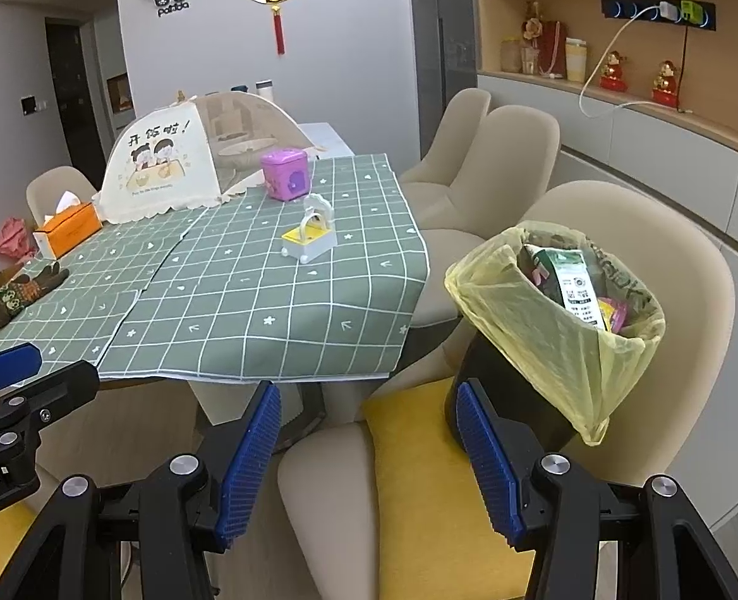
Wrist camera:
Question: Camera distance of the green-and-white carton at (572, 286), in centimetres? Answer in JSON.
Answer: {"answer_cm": 40.0}

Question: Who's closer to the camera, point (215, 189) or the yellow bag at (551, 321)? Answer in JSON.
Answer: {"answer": "yellow bag at (551, 321)"}

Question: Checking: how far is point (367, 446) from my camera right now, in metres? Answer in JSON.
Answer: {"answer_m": 0.657}

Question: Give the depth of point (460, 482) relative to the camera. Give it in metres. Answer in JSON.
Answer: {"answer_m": 0.471}

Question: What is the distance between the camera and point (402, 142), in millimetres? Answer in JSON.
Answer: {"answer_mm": 2441}

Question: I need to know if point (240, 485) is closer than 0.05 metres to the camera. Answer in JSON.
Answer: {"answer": false}

